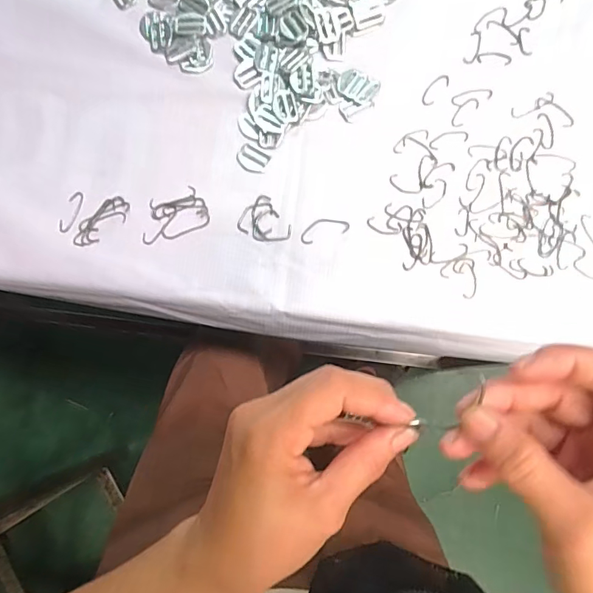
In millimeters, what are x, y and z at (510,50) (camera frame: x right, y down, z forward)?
(212, -244, 455)

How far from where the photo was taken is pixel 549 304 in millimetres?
410

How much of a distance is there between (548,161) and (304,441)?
384mm

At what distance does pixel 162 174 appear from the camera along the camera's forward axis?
43.6 centimetres

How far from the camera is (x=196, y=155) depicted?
1.434 ft

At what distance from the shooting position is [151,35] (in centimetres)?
45.9

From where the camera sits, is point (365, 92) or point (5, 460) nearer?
point (365, 92)

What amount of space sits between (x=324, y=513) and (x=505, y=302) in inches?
11.23

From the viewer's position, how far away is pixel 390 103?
0.448 m

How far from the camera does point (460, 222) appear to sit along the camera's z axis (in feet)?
1.394

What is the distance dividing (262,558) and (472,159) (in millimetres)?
386

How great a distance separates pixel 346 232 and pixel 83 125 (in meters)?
0.277

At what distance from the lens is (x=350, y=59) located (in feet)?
1.495

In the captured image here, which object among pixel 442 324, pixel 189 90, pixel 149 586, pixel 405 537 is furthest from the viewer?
pixel 405 537

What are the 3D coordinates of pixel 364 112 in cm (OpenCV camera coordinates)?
(6.6, -17.8, 44.6)

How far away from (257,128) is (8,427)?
1.115 m

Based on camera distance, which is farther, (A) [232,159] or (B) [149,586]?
(A) [232,159]

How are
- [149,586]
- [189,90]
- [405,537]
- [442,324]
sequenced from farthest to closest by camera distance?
[405,537] → [189,90] → [442,324] → [149,586]

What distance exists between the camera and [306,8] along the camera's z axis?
45.1cm

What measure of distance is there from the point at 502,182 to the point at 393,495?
0.451m

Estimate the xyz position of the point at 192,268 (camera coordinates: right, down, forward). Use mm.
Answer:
(-95, -26, 420)

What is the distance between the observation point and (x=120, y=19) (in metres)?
0.466

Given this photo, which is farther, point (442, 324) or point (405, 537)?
point (405, 537)
